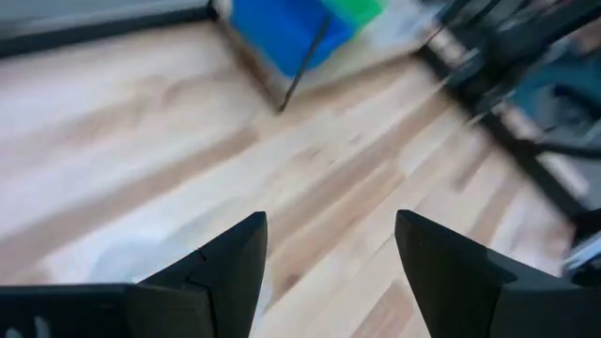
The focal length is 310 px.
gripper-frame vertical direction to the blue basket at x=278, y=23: Up.
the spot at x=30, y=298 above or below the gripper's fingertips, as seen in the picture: Below.
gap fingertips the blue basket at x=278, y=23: 342 mm.
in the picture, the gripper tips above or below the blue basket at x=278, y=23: Below.
